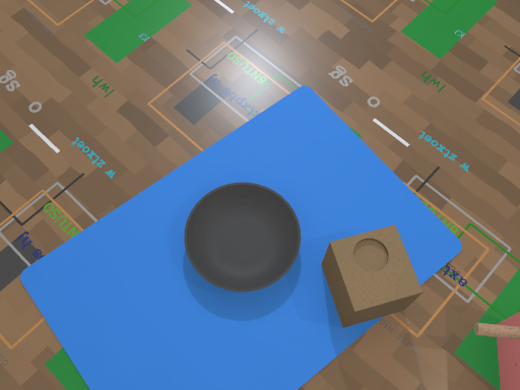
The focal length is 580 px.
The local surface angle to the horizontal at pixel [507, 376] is 90 deg.
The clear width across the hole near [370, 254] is 3.7 centimetres.
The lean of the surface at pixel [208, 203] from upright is 44 deg.
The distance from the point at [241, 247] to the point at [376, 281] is 17.0 centimetres.
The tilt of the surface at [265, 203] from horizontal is 37 deg.
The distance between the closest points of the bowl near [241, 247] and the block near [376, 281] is 2.9 centimetres.
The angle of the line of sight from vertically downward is 25 deg.
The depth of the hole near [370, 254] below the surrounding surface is 0.6 centimetres.
